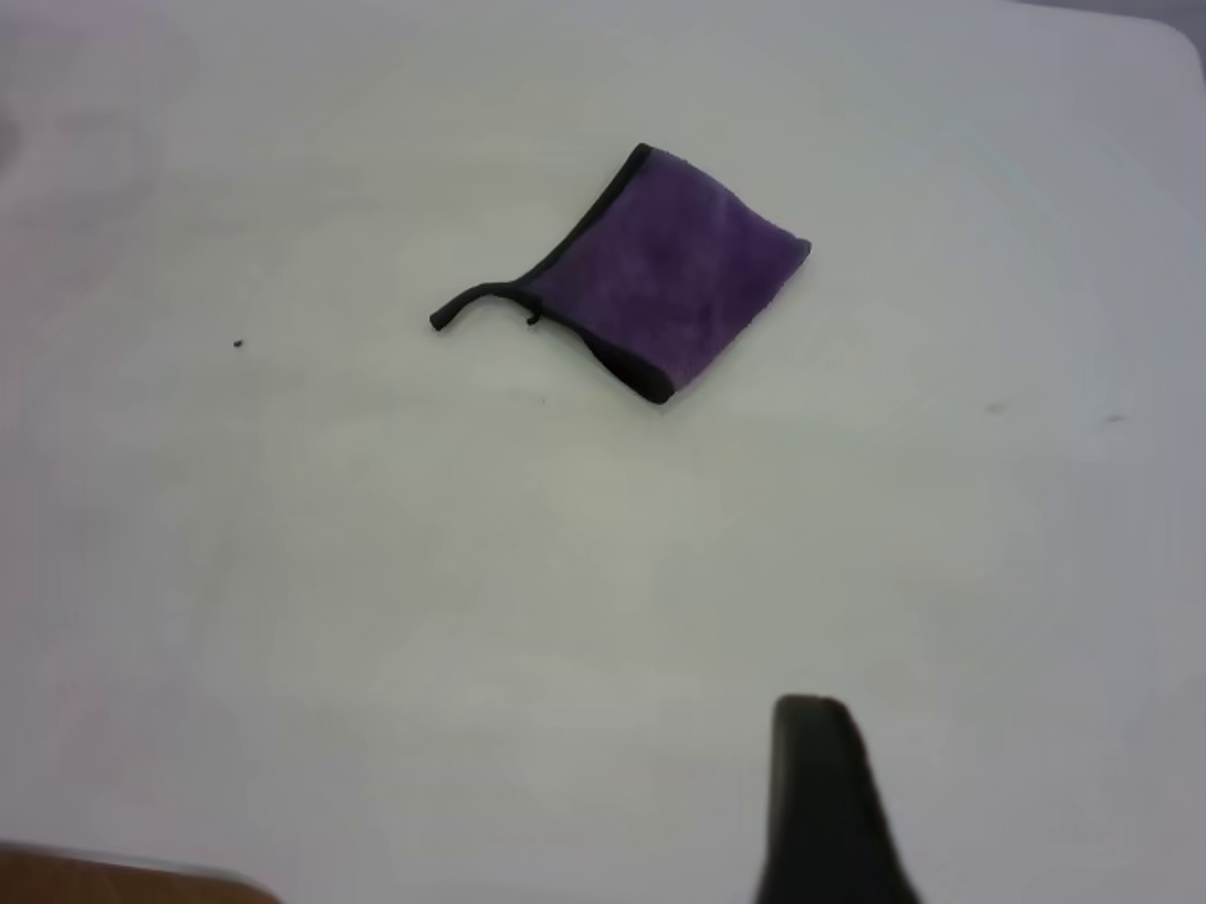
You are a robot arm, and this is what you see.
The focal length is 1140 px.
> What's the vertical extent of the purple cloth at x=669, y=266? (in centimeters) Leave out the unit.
1.7
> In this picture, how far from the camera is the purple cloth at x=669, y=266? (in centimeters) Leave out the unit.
59.0
